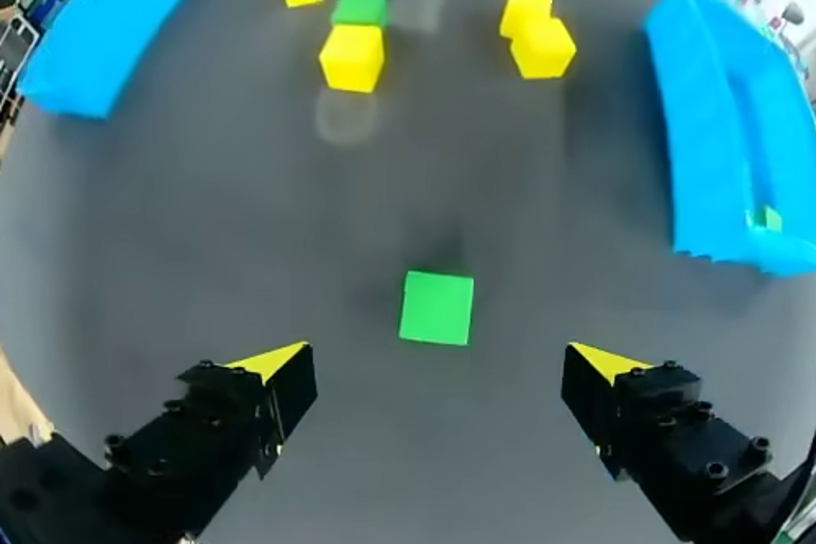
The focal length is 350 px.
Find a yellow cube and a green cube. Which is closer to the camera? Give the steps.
Yellow cube: pixel (351, 58), depth: about 17.0 cm
Green cube: pixel (438, 300), depth: about 14.3 cm
Comparison: 14.3 < 17.0
Answer: green cube
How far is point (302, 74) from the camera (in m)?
0.197
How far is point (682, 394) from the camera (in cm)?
6.6
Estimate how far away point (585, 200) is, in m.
0.193
